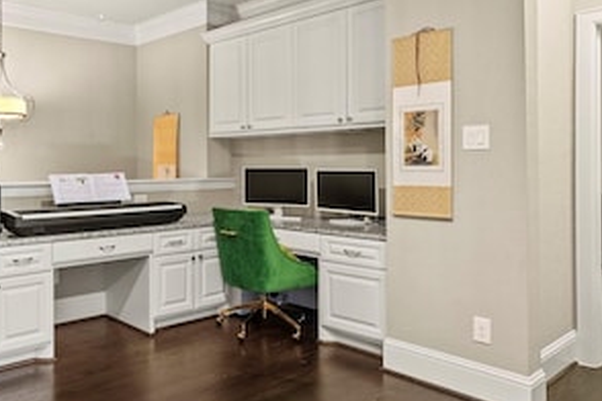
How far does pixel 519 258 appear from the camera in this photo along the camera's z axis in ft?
10.1

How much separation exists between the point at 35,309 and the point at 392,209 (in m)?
2.24

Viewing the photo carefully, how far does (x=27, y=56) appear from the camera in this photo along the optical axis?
446 centimetres

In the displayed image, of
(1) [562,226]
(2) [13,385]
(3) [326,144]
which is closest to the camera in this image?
(2) [13,385]

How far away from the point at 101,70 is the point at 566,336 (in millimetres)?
4197

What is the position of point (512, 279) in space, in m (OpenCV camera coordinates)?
(0.98, 0.37, 3.11)

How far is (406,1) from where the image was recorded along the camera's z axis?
3355mm

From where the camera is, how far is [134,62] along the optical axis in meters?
5.39

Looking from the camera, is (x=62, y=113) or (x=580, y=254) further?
(x=62, y=113)

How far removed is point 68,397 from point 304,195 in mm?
2333

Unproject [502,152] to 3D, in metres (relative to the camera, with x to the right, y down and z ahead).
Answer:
(0.95, -0.26, 3.10)

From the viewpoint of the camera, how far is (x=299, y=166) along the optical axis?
4.79 meters

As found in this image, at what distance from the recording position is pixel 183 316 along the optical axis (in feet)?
13.8

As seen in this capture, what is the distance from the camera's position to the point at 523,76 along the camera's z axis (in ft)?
9.86

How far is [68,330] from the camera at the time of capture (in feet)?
13.0

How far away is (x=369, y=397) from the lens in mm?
3201

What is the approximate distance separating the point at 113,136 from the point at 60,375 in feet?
8.92

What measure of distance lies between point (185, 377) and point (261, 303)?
3.80ft

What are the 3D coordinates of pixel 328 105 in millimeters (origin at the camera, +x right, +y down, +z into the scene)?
(156, -693, 4098)

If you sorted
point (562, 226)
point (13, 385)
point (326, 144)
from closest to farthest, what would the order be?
1. point (13, 385)
2. point (562, 226)
3. point (326, 144)

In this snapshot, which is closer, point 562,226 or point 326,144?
point 562,226

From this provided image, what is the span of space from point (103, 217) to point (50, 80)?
186 cm

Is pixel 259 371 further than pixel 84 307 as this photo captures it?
No
